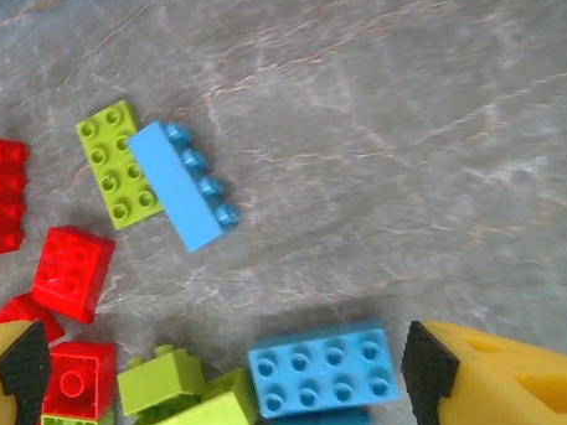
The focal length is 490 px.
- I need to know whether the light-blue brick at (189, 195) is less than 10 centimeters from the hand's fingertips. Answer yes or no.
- no
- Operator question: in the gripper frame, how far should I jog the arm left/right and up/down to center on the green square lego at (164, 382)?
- left 1.1 inches, then down 4.7 inches
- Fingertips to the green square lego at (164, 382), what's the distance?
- 5.9 inches
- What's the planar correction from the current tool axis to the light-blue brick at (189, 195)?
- left 0.7 inches, then down 1.7 inches
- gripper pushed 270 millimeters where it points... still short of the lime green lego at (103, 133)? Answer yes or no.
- no
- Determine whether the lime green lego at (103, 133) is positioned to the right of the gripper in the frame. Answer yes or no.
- no
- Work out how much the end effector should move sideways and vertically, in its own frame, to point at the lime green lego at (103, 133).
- left 2.6 inches, then down 1.2 inches
